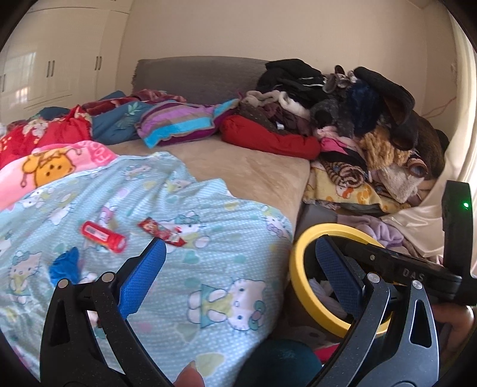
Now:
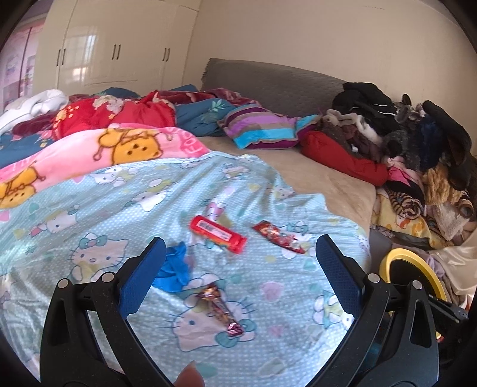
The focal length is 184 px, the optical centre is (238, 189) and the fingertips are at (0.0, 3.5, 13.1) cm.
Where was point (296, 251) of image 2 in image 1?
[175, 245]
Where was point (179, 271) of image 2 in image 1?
[68, 272]
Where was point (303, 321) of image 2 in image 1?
[174, 319]
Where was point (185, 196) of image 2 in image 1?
[83, 205]
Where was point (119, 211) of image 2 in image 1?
[36, 229]
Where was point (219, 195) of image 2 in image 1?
[112, 199]
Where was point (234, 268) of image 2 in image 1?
[114, 266]
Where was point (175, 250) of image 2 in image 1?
[65, 254]
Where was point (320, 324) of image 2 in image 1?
[195, 323]
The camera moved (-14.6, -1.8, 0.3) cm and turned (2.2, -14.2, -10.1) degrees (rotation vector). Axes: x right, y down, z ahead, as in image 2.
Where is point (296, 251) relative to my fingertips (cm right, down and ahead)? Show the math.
Same point in image 1: (175, 245)
Lens distortion: too large to triangulate
Estimated depth ≈ 29.0 cm
Right of the camera ≈ 9.9 cm
Down from the camera ≈ 10.6 cm
From the fingertips = (right, down, depth) - fingertips = (9.9, 10.6, 29.0) - (0.0, 3.5, 13.1) = (9.9, 7.1, 15.9) cm
Is that point where the fingertips would close? no
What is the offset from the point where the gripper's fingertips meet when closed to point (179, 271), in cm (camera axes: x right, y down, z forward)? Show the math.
Same point in image 1: (68, 272)
Lens distortion: too large to triangulate
Estimated depth ≈ 21.1 cm
Right of the camera ≈ -7.5 cm
Down from the camera ≈ 10.6 cm
From the fingertips = (right, down, depth) - fingertips = (-7.5, 10.6, 21.1) - (0.0, 3.5, 13.1) = (-7.5, 7.1, 8.0) cm
Is that point where the fingertips would close? no
